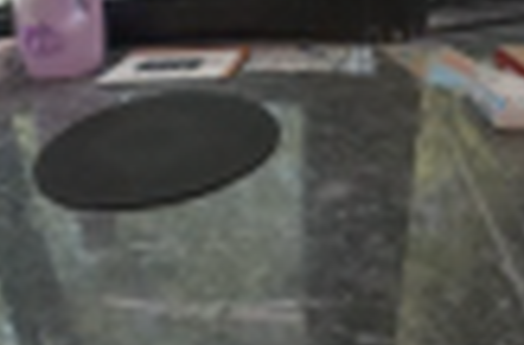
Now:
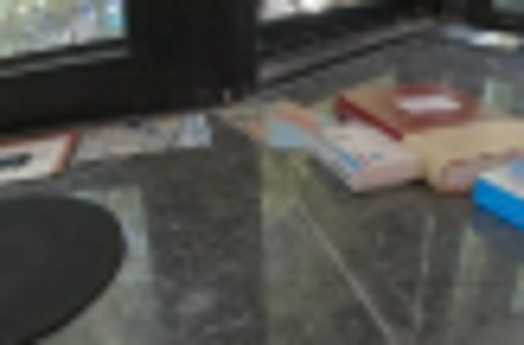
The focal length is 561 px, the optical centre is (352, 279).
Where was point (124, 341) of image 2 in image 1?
[264, 212]
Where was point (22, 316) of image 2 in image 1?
[174, 181]
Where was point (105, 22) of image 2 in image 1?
out of view
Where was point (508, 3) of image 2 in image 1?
out of view
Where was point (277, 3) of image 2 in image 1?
out of view
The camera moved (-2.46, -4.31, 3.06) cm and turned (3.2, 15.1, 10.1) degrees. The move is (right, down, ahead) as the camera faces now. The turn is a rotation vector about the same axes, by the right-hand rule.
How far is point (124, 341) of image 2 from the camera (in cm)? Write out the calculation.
Same point in image 1: (264, 212)
Lens distortion: too large to triangulate
Estimated depth ≈ 31.0 cm
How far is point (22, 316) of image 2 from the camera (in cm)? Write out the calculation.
Same point in image 1: (174, 181)
Lens distortion: too large to triangulate
Estimated depth ≈ 31.8 cm
